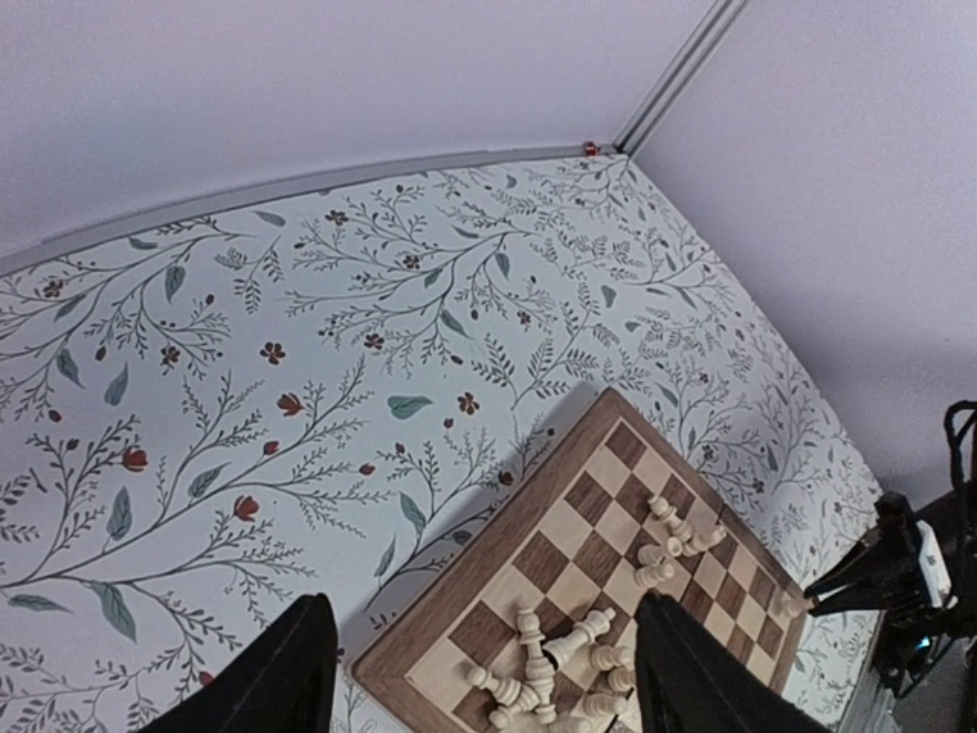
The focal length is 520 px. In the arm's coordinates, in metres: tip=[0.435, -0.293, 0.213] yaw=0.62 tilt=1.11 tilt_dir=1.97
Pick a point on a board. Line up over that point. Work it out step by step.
Board: at (554, 553)
Spot straight below the gripper: (332, 653)
Gap right in the image ≈ 0.128 m
Gap up in the image ≈ 0.069 m
Image right, in the arm's axes = (cos(yaw), sin(yaw)) = (cos(0.62), sin(0.62)) = (0.814, 0.581)
Image up, in the arm's axes = (-sin(yaw), cos(yaw)) = (-0.581, 0.814)
Move = gap right × image right + gap up × image up = 0.128 × (0.814, 0.581) + 0.069 × (-0.581, 0.814) = (0.064, 0.131) m
Target = tip + move = (0.435, -0.293) + (0.064, 0.131) = (0.499, -0.162) m
Length of the move = √(0.064² + 0.131²) = 0.146 m
Lined up before the move (within 0.02 m)? 0.146 ≥ 0.02, so no
